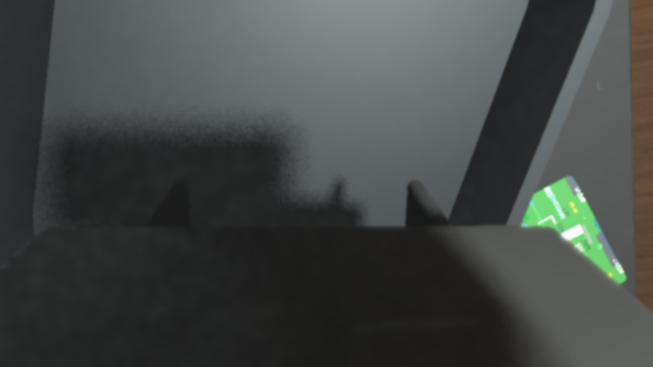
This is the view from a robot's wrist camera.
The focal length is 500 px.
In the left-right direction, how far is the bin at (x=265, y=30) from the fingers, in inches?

left 0.7in

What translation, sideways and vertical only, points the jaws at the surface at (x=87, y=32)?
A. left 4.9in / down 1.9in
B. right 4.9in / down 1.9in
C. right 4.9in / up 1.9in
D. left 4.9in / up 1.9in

D

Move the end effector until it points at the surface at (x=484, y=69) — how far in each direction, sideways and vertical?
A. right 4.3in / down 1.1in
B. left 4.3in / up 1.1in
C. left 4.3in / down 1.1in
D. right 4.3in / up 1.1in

D

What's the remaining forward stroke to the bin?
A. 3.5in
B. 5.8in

B

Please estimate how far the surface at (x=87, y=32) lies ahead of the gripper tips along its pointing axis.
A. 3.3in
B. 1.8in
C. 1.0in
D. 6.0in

D

